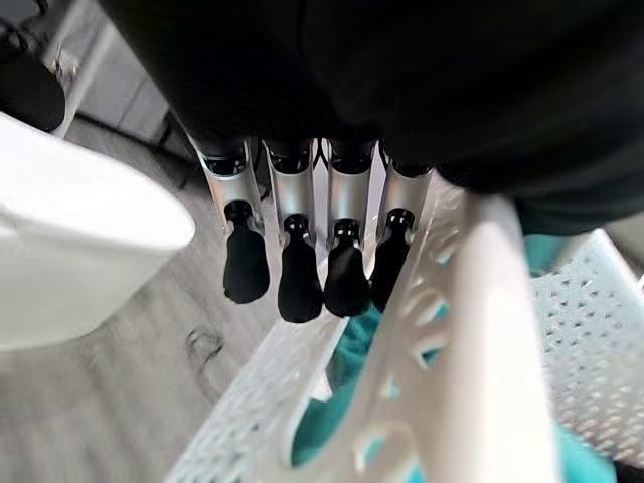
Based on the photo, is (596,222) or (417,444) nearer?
(417,444)

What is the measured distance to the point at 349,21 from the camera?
0.058 m

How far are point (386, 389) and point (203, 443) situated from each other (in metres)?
0.106

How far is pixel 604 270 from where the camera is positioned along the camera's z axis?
0.157 meters

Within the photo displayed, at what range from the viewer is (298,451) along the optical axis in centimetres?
10.0

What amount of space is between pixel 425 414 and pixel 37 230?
1.952 ft

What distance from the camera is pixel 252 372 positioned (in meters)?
0.159

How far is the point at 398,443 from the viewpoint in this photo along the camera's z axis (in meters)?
0.067

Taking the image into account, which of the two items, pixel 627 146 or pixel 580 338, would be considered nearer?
pixel 627 146

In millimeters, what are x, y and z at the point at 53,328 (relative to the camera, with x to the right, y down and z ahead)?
(-584, 146, 668)

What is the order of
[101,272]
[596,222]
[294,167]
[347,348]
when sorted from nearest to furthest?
1. [596,222]
2. [294,167]
3. [347,348]
4. [101,272]

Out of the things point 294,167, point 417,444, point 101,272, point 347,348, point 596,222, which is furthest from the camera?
point 101,272

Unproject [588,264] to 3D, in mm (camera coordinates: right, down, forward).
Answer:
(130, 2, 158)

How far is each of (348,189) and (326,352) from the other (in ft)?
0.201

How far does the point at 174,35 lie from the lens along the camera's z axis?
0.062m

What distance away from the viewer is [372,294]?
0.383 ft

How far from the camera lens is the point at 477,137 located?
0.070m

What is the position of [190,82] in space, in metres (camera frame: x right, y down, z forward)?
(-0.031, -0.040, 0.070)

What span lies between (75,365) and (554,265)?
89.7 centimetres

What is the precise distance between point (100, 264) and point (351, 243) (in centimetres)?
63.0

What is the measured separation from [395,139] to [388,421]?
0.063 meters

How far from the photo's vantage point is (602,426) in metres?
0.200

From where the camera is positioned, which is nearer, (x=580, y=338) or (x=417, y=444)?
(x=417, y=444)
